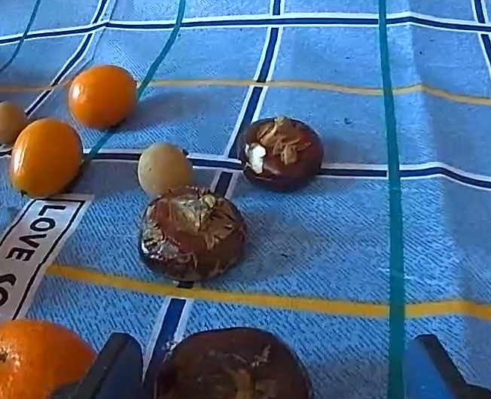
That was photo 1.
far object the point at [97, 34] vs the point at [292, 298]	the point at [97, 34]
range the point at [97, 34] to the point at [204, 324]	285 millimetres
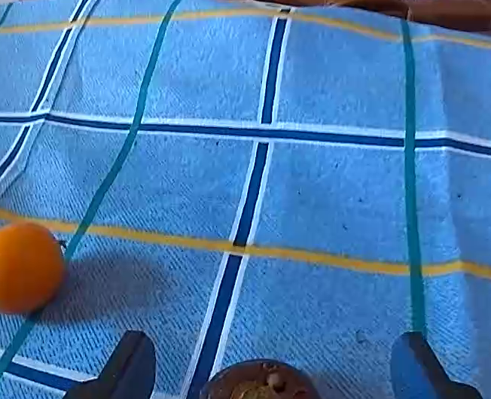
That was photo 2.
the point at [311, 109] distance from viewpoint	247 millimetres
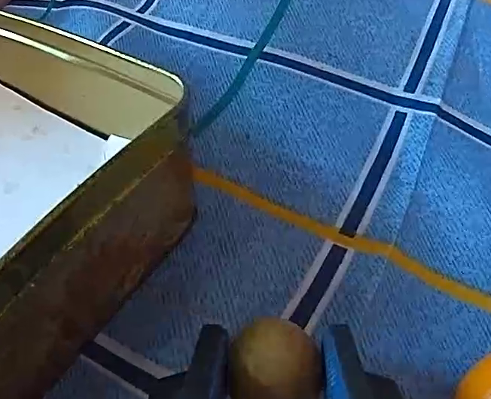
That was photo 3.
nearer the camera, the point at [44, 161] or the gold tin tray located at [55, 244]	the gold tin tray located at [55, 244]
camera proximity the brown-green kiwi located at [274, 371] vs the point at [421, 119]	the brown-green kiwi located at [274, 371]
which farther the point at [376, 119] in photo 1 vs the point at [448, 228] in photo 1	the point at [376, 119] in photo 1
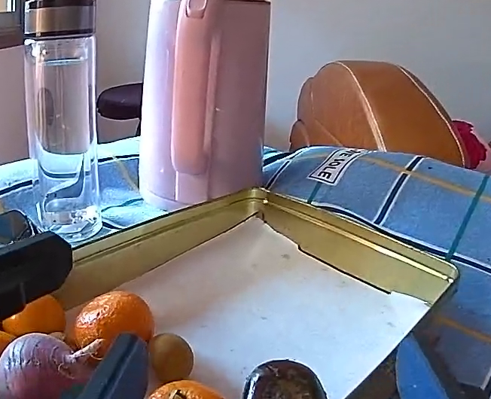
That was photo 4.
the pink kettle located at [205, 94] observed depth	379 millimetres
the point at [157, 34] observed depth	428 millimetres
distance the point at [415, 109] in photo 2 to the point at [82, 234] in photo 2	186 millimetres
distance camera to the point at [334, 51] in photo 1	304 millimetres
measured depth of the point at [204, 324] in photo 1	157 millimetres
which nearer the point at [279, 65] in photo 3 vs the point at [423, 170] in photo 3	the point at [423, 170] in photo 3
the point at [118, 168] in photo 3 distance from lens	112 millimetres
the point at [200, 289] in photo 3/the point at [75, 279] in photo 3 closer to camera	the point at [75, 279] in photo 3
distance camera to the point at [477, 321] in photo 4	317 millimetres
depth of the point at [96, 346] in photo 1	153 millimetres
